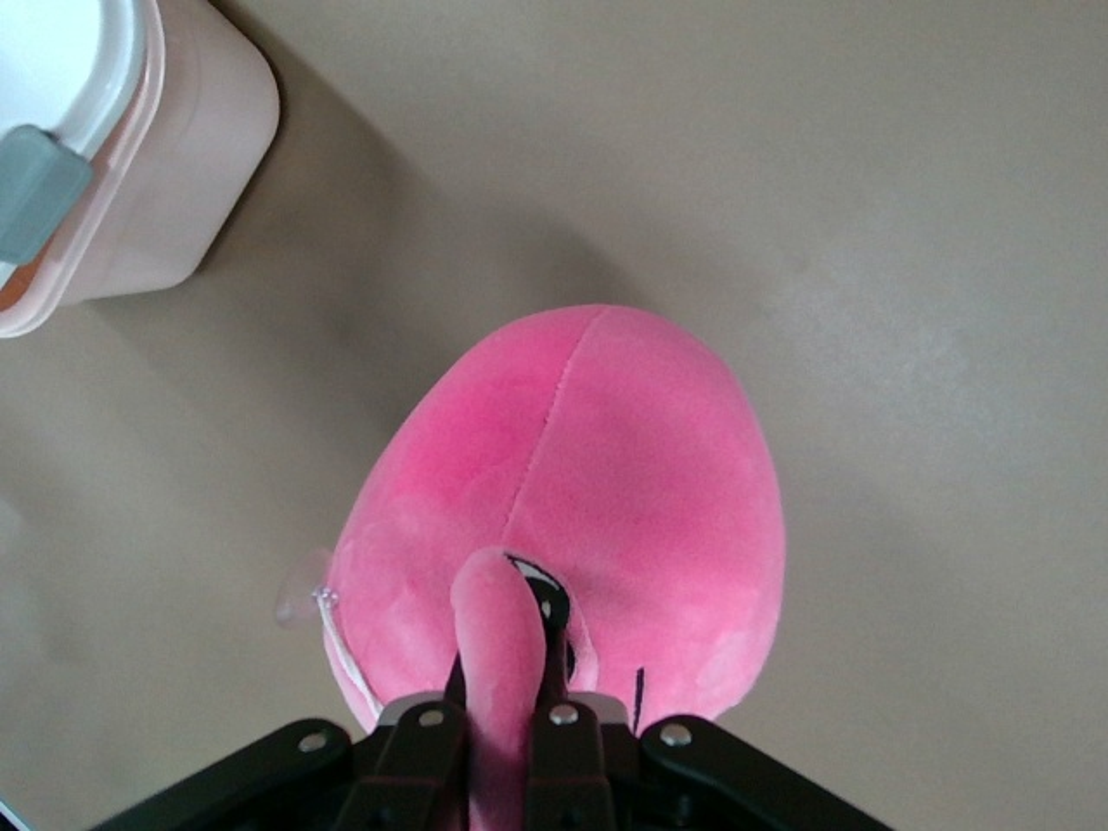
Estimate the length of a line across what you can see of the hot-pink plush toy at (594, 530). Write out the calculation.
Physical size ~ 14.8 cm
Endpoints: (336, 676), (761, 436)
Size in pixels = sqrt((761 - 336)**2 + (676 - 436)**2) = 488 px
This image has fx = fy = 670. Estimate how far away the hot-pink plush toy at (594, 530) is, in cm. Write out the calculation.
Distance from the camera = focal length * physical size / size in pixels = 670 * 14.8 / 488 = 20.3 cm
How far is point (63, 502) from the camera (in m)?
0.60
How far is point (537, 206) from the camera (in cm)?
43.2
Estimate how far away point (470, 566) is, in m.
0.15
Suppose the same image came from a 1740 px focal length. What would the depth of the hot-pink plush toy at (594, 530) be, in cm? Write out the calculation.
Distance from the camera = focal length * physical size / size in pixels = 1740 * 14.8 / 488 = 52.8 cm
